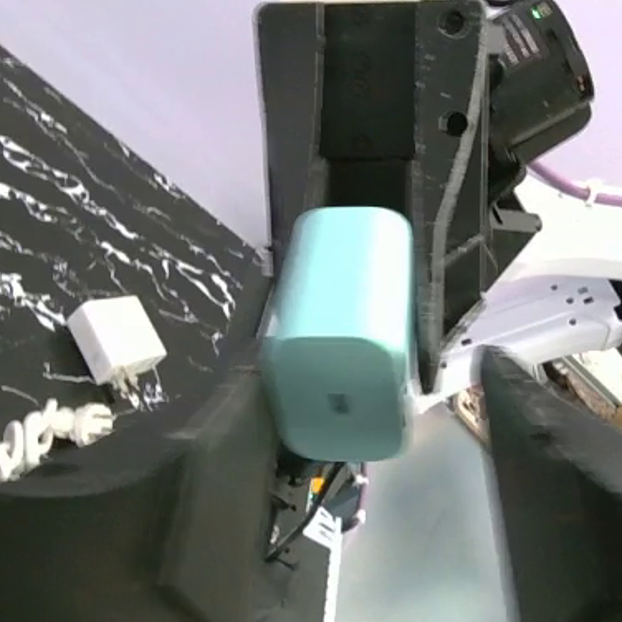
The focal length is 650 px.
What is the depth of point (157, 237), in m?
0.646
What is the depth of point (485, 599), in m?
0.701
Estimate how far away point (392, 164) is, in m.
0.215
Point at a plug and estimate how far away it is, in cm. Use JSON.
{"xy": [113, 331], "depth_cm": 49.4}
